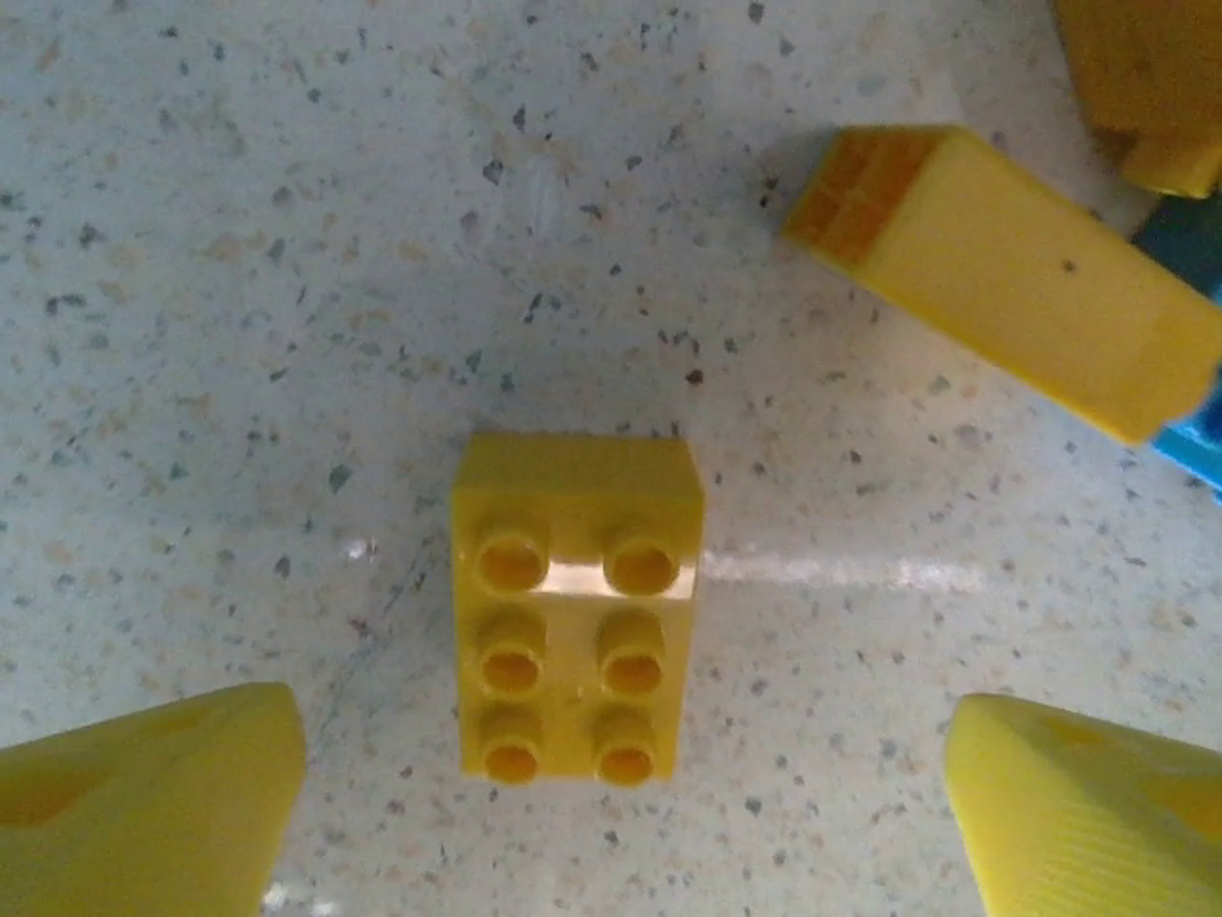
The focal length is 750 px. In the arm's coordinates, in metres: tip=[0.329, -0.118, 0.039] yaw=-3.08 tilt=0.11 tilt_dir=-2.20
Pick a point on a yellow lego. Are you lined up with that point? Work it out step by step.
Yellow lego: at (577, 631)
Spot straight below the gripper: (617, 689)
Offset right in the image ≈ -0.005 m
Offset up in the image ≈ 0.007 m
Image right, in the arm's axes = (cos(yaw), sin(yaw)) = (cos(-3.08), sin(-3.08)) = (-0.998, -0.062)
Image up, in the arm's axes = (-sin(yaw), cos(yaw)) = (0.062, -0.998)
Move = offset right × image right + offset up × image up = -0.005 × (-0.998, -0.062) + 0.007 × (0.062, -0.998) = (0.005, -0.007) m
Goal = tip + move = (0.329, -0.118) + (0.005, -0.007) = (0.334, -0.125) m
Distance to move = √(0.005² + (-0.007)²) = 0.009 m
Lined up (within 0.02 m)? 0.009 < 0.02, so yes
